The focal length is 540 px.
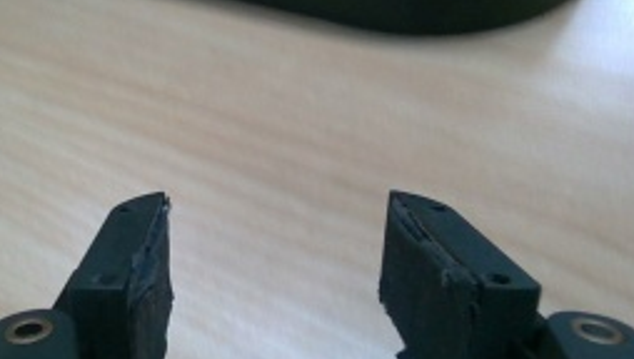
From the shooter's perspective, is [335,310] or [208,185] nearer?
[335,310]

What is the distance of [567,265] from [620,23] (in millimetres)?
120

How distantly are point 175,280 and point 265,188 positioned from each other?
4.4cm

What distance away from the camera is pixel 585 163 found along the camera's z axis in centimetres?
18.8

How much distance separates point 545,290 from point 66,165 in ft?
0.538

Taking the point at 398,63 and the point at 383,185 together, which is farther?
the point at 398,63

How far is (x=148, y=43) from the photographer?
0.792 ft

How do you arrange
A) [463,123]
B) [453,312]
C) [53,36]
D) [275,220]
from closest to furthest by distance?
[453,312], [275,220], [463,123], [53,36]

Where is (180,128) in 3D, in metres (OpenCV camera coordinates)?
(-0.052, -0.020, 0.204)

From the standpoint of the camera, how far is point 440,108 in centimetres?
20.7

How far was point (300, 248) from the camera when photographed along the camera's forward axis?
168 mm

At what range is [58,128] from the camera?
0.678 feet

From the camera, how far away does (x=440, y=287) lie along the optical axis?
81 millimetres

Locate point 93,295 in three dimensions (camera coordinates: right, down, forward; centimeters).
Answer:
(-2.9, 1.5, 6.7)

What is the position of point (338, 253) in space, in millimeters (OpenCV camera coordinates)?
(6, 22, 167)

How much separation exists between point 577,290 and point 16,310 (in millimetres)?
163

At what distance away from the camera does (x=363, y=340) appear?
5.84 inches

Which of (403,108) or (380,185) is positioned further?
(403,108)

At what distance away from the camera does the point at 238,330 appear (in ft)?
0.493

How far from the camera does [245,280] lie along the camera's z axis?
16.1 centimetres

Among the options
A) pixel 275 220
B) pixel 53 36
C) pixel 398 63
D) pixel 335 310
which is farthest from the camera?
pixel 53 36

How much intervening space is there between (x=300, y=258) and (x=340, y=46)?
105 mm

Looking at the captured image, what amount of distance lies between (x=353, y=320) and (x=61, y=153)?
0.417 feet
